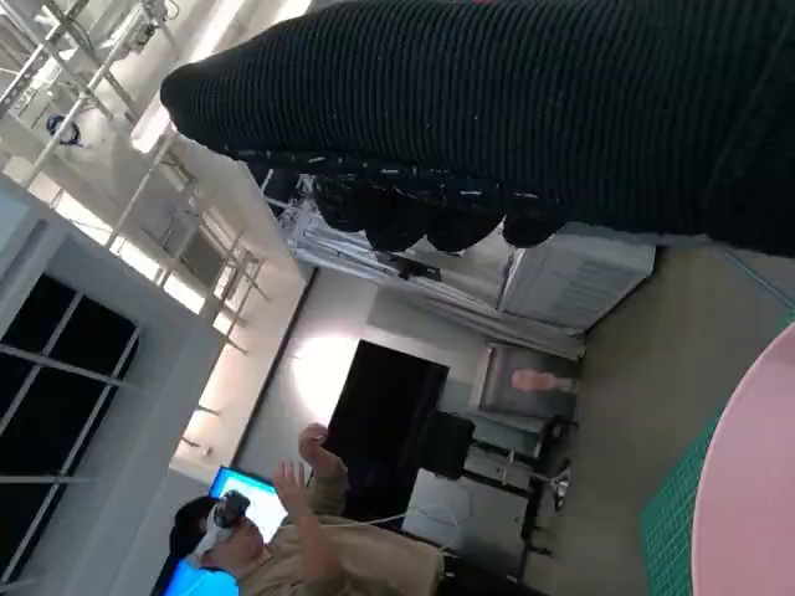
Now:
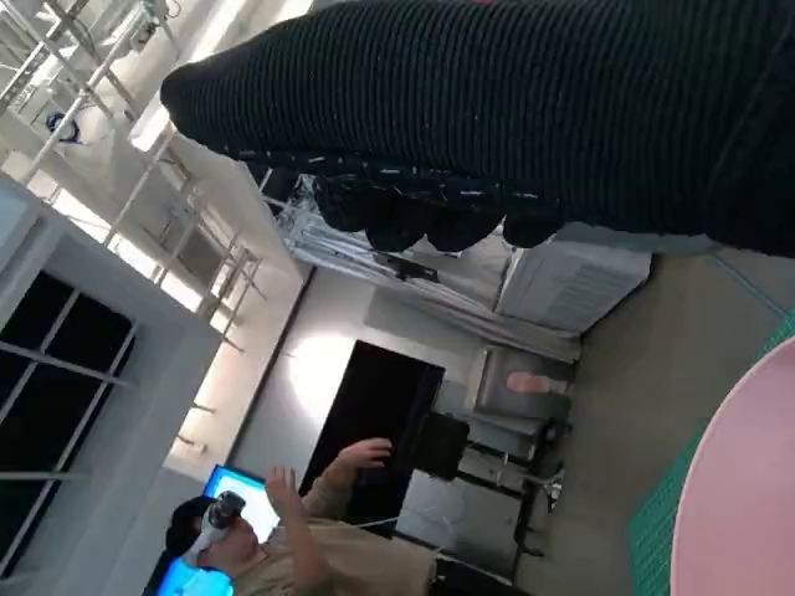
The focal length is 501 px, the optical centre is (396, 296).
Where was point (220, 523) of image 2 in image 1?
[225, 522]
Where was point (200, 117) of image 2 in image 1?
on the gripper
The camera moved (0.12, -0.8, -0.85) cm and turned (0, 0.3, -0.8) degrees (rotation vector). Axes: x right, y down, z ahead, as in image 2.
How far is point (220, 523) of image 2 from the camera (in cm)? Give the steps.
In image 1: (225, 522)
Lens distortion: small
With the camera's turn undone = (225, 522) rotated by (0, -0.3, 0.8) degrees = (219, 520)
Disparity in y = 520 − 523 = -3 px, too small to triangulate
Estimated depth ≈ 121.4 cm
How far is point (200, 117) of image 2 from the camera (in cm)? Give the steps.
In image 1: it moves with the camera, so can't triangulate
Estimated depth ≈ 9.7 cm
